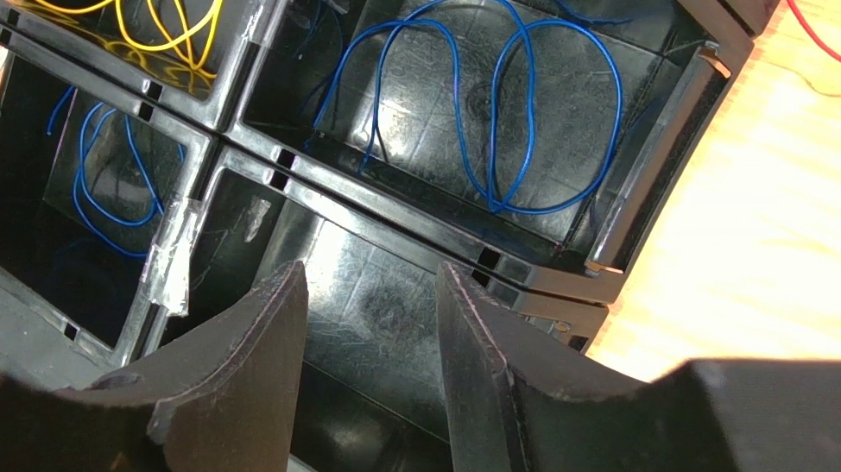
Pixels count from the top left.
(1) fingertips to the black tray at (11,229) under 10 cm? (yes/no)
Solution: No.
